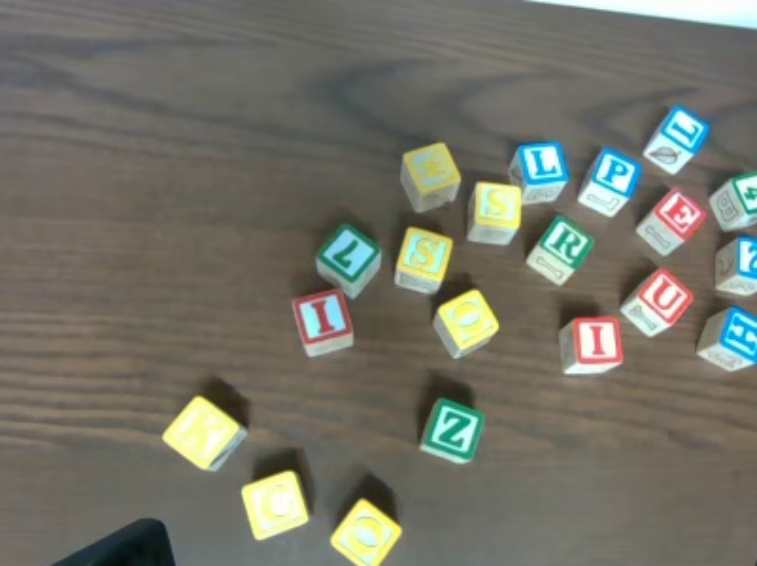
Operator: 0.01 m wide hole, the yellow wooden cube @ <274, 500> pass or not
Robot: No.
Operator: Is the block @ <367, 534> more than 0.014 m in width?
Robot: Yes.
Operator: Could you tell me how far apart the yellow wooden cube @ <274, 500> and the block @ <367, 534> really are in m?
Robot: 0.054 m.
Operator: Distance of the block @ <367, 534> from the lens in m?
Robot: 0.339 m.
